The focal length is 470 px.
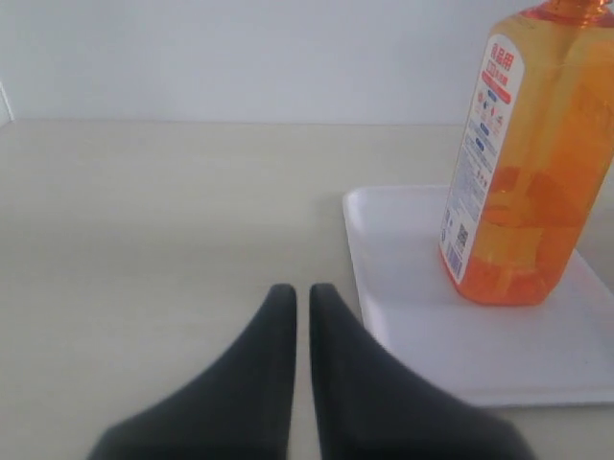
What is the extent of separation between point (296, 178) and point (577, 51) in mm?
319

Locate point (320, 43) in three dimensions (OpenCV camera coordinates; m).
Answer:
(0.020, -0.213, 0.611)

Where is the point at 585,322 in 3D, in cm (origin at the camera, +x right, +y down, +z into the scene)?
(20.9, 8.5, 35.5)

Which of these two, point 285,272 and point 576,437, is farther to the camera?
point 285,272

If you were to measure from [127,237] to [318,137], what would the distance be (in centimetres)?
29.5

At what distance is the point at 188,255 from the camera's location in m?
0.422

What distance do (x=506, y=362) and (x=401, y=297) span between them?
0.086m

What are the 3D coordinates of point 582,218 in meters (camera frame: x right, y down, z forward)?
(0.190, 0.006, 0.327)

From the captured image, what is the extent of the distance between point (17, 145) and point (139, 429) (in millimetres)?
654

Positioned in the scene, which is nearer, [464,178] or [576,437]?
[576,437]

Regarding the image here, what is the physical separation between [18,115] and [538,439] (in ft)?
2.347

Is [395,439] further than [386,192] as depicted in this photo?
No

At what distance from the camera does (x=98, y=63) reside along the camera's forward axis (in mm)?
628

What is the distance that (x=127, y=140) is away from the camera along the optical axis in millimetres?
624

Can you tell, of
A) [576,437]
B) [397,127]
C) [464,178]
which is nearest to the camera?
[576,437]

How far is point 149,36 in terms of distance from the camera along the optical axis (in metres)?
0.609

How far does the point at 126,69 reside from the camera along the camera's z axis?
632 mm

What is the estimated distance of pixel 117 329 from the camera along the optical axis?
349 mm

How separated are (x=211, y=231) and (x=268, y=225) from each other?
54 mm

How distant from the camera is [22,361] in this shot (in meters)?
0.324

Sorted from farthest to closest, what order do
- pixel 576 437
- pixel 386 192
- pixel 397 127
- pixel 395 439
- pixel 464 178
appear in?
1. pixel 397 127
2. pixel 386 192
3. pixel 464 178
4. pixel 576 437
5. pixel 395 439

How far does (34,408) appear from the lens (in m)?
0.294

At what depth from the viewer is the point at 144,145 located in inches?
24.14
